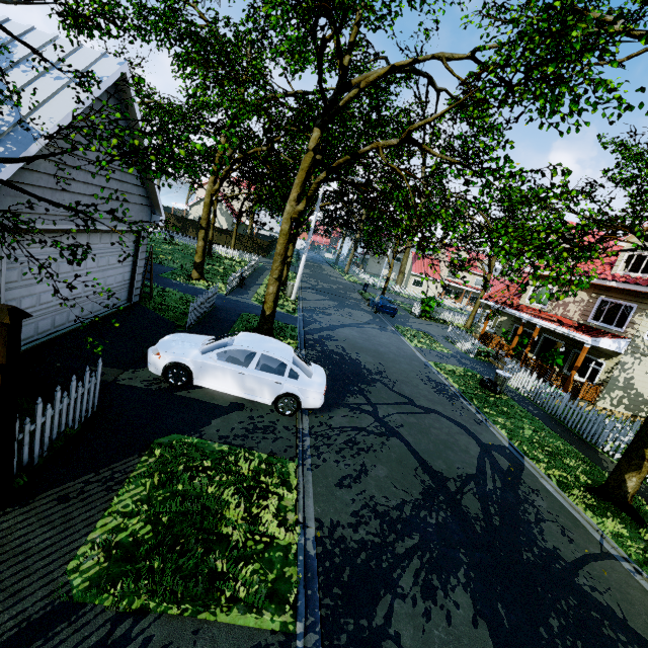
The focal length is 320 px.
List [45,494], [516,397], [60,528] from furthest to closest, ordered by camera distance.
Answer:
[516,397]
[45,494]
[60,528]

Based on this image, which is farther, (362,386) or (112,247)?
(362,386)

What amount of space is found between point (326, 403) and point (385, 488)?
3256 millimetres

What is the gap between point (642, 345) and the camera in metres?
15.2

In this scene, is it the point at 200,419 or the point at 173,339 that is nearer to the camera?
the point at 200,419

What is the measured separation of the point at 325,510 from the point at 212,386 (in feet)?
12.9

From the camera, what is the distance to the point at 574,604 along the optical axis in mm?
5363

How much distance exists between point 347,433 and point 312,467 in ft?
5.84

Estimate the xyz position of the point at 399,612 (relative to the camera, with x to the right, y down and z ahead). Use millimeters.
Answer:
(1039, 3966, 4461)

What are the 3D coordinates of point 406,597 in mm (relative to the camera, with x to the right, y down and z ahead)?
(1192, 3956, 4680)

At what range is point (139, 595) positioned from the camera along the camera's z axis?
3.70 metres

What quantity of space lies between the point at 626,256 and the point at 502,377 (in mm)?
9287

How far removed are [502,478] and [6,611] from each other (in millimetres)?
9444

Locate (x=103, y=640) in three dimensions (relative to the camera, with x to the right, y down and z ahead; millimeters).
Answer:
(-2225, 3197, 3273)

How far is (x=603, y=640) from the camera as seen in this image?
16.1ft

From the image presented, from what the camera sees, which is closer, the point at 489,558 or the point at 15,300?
the point at 489,558

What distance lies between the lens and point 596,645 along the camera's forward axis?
4.80 metres

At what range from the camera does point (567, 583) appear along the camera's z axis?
5746 mm

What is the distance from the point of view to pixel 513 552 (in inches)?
240

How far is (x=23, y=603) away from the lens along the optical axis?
3346 mm

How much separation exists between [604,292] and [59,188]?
22515mm

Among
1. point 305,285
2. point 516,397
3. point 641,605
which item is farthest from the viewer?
point 305,285

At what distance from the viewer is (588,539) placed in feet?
23.3
